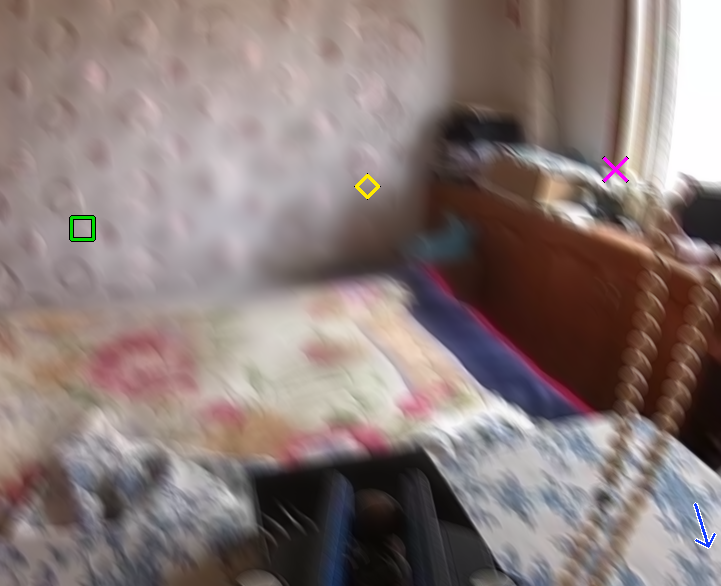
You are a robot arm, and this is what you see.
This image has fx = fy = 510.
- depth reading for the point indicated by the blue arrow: 0.31 metres
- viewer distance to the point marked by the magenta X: 1.85 metres
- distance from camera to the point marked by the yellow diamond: 2.24 metres
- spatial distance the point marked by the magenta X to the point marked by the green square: 2.16 metres
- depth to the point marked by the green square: 1.82 metres
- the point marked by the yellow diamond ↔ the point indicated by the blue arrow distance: 2.06 metres
